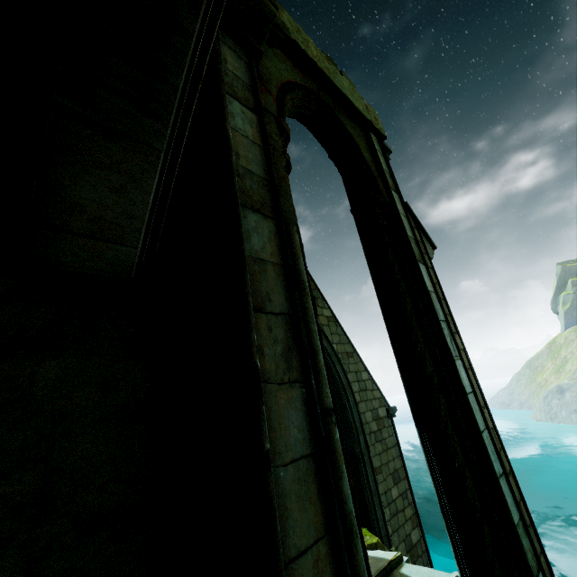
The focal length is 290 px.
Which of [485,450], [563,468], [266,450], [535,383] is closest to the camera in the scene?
[266,450]

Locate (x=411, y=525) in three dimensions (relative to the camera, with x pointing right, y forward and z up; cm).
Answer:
(354, 829, -680)

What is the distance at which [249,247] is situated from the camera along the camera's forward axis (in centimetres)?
195

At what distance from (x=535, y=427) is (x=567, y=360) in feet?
62.6

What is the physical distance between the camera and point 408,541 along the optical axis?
7.95m

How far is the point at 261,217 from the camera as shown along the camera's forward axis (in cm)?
217

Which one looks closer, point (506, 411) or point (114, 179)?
point (114, 179)

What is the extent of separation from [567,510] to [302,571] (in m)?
38.8

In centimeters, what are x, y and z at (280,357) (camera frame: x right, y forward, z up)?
(-5, 177, -42)

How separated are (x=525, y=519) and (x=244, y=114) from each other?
550 centimetres

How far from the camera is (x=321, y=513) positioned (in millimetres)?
1546

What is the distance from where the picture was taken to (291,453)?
61.3 inches

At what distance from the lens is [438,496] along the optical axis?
3750 millimetres

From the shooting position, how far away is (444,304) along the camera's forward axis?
192 inches

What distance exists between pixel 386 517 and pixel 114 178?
9.77 m

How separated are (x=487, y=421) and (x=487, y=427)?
0.08m

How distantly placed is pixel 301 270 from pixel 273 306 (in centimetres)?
51

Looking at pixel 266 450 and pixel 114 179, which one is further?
pixel 114 179

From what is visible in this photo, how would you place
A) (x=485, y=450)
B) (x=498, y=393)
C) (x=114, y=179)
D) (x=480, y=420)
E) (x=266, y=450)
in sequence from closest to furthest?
1. (x=266, y=450)
2. (x=114, y=179)
3. (x=485, y=450)
4. (x=480, y=420)
5. (x=498, y=393)

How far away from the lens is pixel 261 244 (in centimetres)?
205

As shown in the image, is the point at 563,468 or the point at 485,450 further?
the point at 563,468

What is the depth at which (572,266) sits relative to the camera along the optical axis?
194ft

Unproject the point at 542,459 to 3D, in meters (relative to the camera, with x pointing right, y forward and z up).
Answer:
(29.91, 34.00, -20.13)
